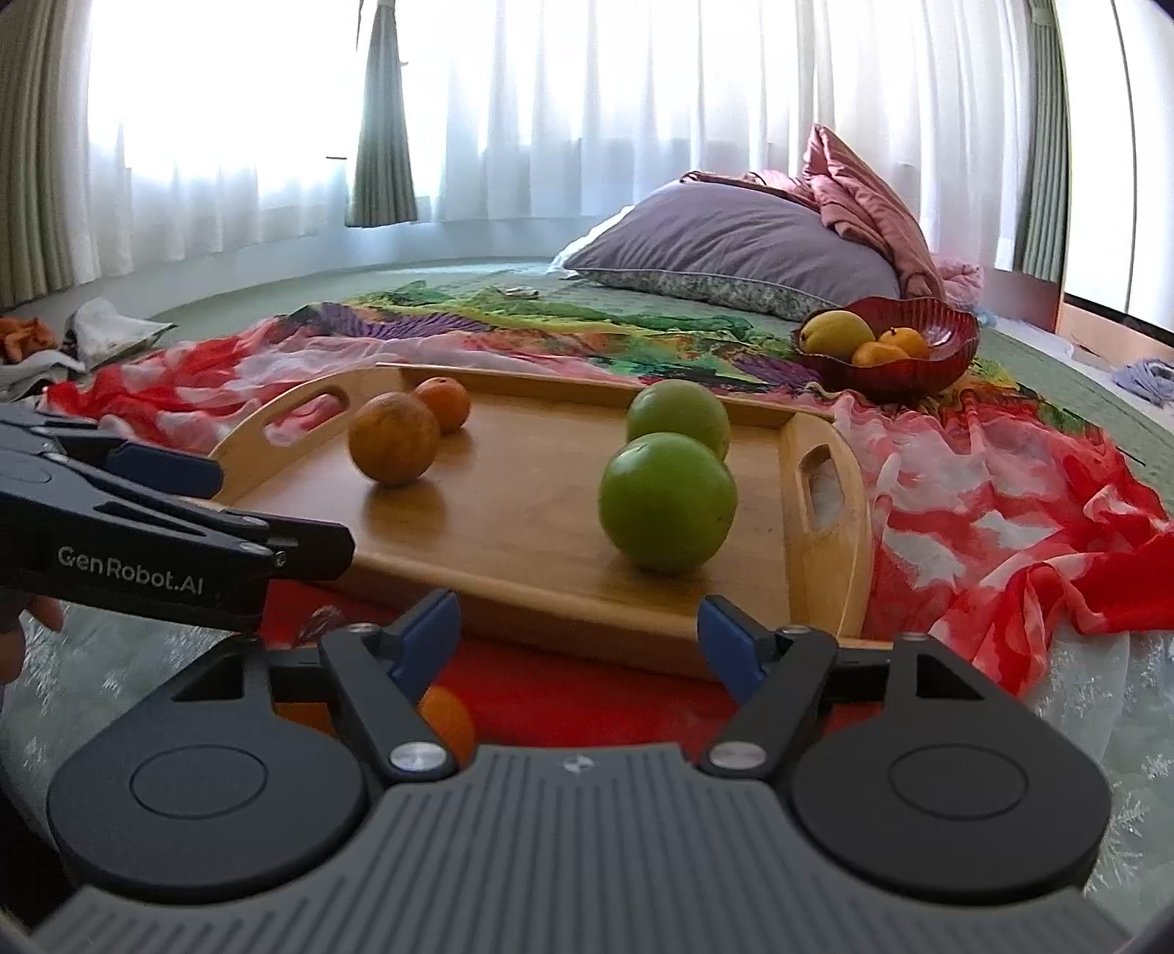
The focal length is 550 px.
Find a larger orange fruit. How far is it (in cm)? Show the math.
Position in the image: (393, 435)
Edges: (361, 471), (426, 406)
Size in pixels = √((426 − 361)² + (471 − 406)²) = 92 px
Real size ≈ 4.9 cm
Depth = focal length × real size ÷ size in pixels = 550 × 4.9 ÷ 92 = 29.3 cm
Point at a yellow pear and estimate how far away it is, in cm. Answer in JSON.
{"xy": [837, 332], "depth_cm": 51.4}
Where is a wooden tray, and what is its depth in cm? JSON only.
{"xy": [499, 521], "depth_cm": 26.6}
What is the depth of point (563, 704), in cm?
17.3
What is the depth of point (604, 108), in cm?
144.8
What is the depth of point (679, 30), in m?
1.255
